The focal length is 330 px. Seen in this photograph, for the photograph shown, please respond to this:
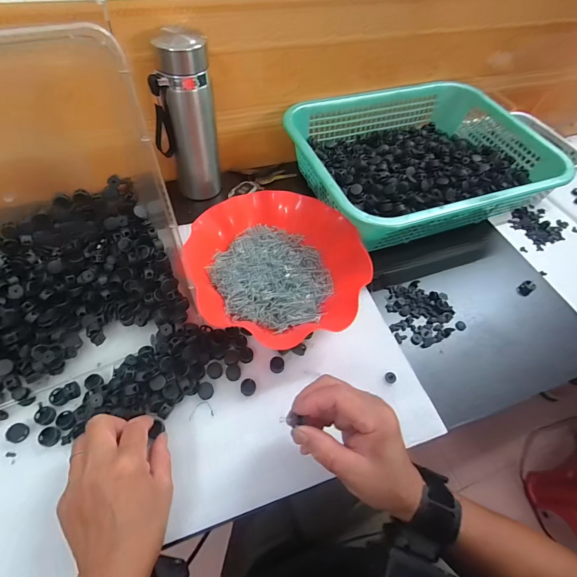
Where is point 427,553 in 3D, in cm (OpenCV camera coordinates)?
(11.2, 21.3, 28.5)

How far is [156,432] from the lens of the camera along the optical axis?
13.19 inches

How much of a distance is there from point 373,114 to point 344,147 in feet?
0.263

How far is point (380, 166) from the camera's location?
1.654 ft

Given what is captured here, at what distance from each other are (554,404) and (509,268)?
109.0 cm

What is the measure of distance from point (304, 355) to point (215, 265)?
0.158 metres

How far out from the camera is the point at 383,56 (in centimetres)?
54.1

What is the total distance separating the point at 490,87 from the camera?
937 mm

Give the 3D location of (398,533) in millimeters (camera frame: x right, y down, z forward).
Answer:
(90, 201, 288)

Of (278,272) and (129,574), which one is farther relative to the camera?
(278,272)

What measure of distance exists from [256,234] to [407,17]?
1.382ft

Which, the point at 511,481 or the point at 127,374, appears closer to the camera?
the point at 127,374

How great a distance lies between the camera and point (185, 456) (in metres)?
0.336

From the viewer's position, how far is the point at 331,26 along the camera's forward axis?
48.6 centimetres

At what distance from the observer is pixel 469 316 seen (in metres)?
0.469

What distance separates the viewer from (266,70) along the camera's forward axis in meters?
0.506

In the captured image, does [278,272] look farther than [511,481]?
No

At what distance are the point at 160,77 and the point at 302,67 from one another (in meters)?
0.253

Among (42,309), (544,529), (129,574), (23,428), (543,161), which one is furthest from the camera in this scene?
(544,529)

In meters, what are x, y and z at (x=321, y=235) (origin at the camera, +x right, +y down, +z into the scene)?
(0.045, -0.074, 0.456)

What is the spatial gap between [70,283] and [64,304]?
0.99 inches

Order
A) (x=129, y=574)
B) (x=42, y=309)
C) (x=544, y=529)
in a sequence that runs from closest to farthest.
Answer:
(x=129, y=574), (x=42, y=309), (x=544, y=529)

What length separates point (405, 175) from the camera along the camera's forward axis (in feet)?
1.596
